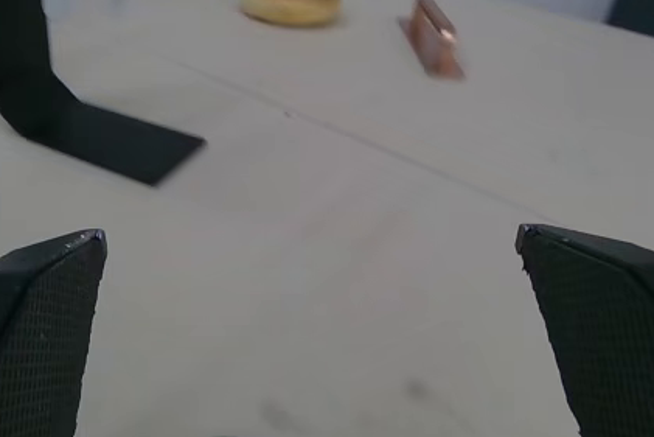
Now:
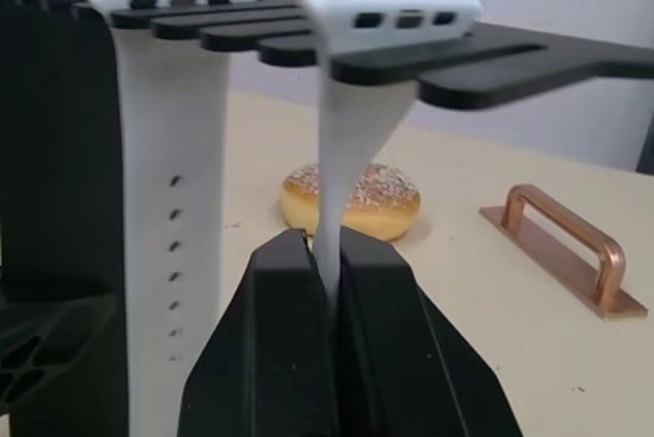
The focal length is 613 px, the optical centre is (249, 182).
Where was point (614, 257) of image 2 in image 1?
[448, 35]
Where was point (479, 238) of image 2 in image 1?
[383, 34]
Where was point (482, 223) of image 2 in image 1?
[393, 26]
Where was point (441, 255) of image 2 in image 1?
[345, 38]
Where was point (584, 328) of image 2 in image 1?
[410, 79]
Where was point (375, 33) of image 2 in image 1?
out of view
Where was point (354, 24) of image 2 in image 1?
out of view
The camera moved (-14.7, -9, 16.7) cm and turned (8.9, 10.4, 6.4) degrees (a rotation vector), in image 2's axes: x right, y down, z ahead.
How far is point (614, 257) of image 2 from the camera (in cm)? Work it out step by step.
Match in image 1: (448, 35)
Lens distortion: small
Without the rotation = (448, 35) rotated by (-8.9, -10.4, -6.4) degrees = (316, 123)
Disparity in x = 316 - 614 = -298 px
Pixels from centre = 316 - 249 = 67 px
Depth = (focal length * move right - pixels from centre * move ahead) / disparity = (613 * (-14.7) - 67 * 16.7) / (-298) = (-9011.1 - 1118.9) / (-298) = -10130 / (-298) = 34.0 cm
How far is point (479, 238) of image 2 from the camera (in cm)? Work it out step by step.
Match in image 1: (383, 34)
Lens distortion: small
Without the rotation = (383, 34) rotated by (-8.9, -10.4, -6.4) degrees = (257, 127)
Disparity in x = 257 - 479 = -222 px
Pixels from centre = 257 - 249 = 8 px
Depth = (focal length * move right - pixels from centre * move ahead) / disparity = (613 * (-14.7) - 8 * 16.7) / (-222) = (-9011.1 - 133.6) / (-222) = -9144.7 / (-222) = 41.2 cm
